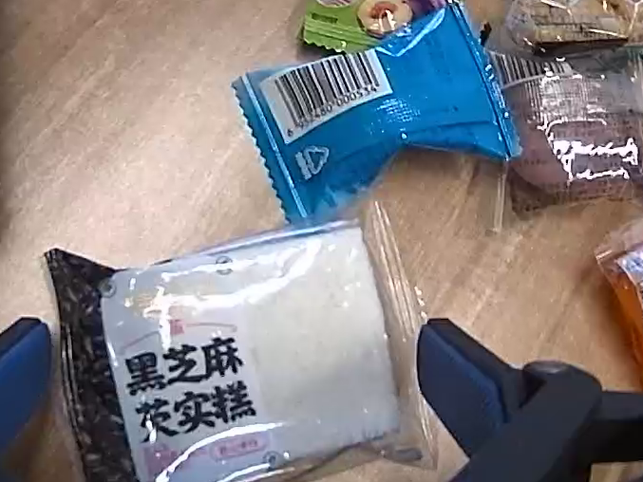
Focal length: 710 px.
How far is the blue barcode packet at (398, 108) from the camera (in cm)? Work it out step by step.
Real span ~ 6.6 cm
Edges: (260, 155), (495, 76)
Apparent span = sqrt((495 - 260)**2 + (155 - 76)**2) = 248 px
Distance = focal length * real span / apparent span = 710 * 6.6 / 248 = 18.9 cm
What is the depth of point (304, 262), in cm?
15.7
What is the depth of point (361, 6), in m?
0.186
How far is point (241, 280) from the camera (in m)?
0.152
